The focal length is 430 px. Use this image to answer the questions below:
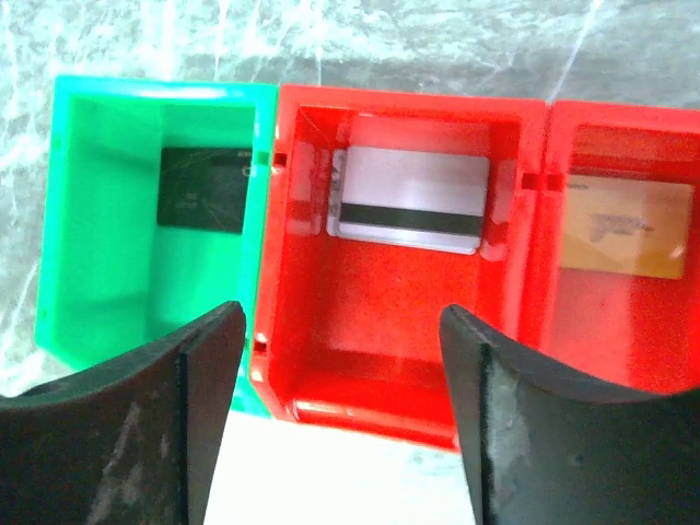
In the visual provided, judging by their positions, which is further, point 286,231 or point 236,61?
point 236,61

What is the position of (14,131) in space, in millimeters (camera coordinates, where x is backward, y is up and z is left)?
(-317, 95, 256)

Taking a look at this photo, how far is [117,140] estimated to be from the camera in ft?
0.82

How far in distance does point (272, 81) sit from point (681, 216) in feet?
0.86

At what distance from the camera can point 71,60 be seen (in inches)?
12.11

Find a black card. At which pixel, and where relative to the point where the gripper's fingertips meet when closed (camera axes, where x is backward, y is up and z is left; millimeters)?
(203, 188), offset (-139, 64, 101)

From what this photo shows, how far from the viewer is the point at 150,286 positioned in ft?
0.97

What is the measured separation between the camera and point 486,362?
9.7 centimetres

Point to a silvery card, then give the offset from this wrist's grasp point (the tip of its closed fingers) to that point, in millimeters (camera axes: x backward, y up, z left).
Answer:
(410,197), offset (-115, 55, -35)

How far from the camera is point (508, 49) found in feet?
0.85

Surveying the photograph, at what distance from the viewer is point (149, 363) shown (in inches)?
3.59

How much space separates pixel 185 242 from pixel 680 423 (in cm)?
29.4

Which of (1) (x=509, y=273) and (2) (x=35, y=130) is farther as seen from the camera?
(2) (x=35, y=130)

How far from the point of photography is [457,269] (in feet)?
0.87

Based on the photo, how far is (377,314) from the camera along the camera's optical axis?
0.898ft

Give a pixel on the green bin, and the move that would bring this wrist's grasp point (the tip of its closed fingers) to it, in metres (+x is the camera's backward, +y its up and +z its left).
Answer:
[98,284], offset (-0.101, 0.002, 0.149)

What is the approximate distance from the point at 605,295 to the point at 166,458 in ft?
0.81

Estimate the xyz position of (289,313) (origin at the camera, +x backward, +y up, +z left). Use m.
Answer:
(-0.224, -0.028, 0.036)

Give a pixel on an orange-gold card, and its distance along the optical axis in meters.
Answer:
(626, 228), 0.247 meters

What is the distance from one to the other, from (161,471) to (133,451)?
1.4 cm

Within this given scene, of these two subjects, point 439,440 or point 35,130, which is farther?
point 35,130
